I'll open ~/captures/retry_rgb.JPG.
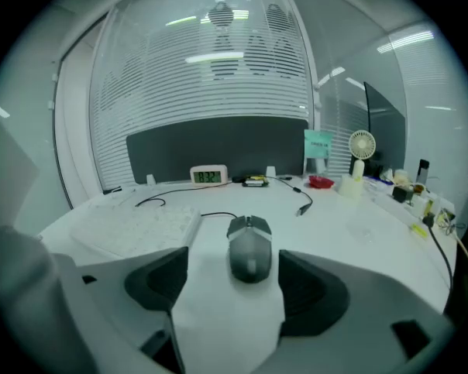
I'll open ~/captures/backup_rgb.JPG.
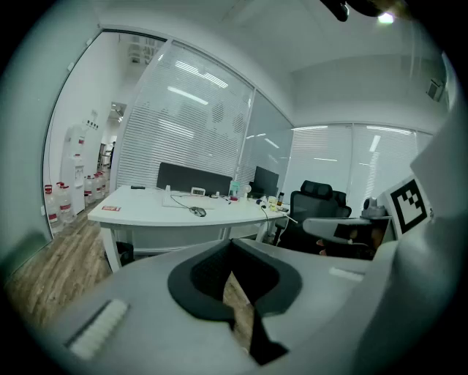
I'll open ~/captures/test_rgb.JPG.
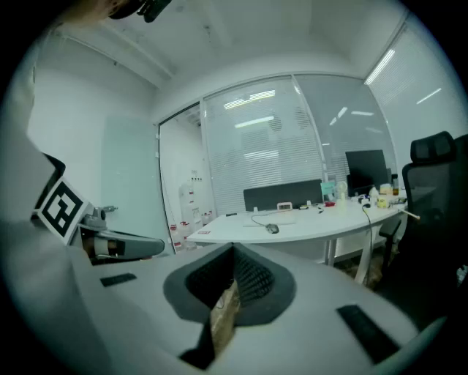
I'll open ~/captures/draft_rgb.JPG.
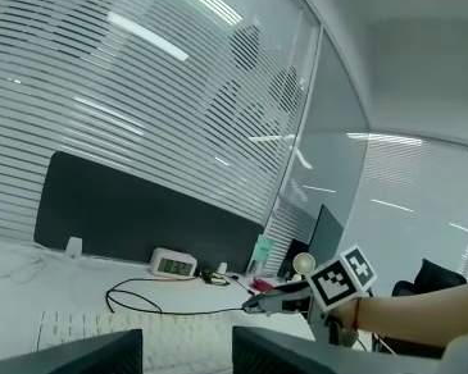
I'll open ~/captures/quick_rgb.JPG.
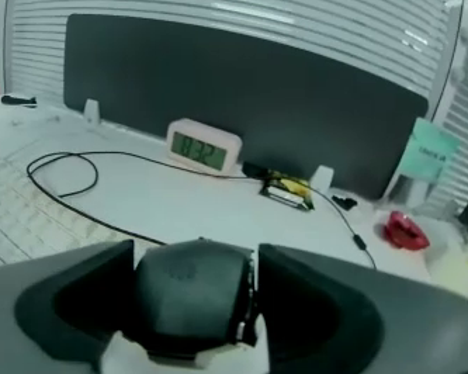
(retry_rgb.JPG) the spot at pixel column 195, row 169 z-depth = 41.9 centimeters
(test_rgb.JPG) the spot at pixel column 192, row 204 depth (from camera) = 223.1 centimeters
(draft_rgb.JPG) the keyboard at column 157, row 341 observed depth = 20.1 centimeters
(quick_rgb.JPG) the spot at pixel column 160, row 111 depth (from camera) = 39.2 centimeters
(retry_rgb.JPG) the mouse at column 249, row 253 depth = 11.9 centimeters
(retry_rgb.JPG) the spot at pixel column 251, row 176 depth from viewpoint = 43.3 centimeters
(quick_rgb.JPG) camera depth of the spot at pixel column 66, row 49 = 32.8 centimeters
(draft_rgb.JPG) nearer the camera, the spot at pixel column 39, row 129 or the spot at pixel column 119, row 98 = the spot at pixel column 39, row 129
